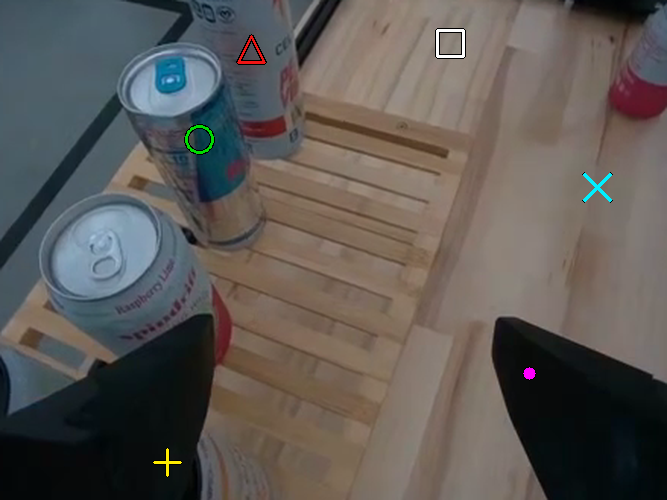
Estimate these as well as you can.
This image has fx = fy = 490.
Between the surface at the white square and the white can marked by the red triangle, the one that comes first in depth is the white can marked by the red triangle.
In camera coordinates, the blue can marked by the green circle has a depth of twenty-four centimetres.
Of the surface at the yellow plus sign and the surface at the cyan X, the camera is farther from the surface at the cyan X.
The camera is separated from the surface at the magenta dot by nine centimetres.
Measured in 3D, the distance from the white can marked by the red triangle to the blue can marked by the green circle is seven centimetres.
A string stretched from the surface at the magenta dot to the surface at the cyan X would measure fifty-three centimetres.
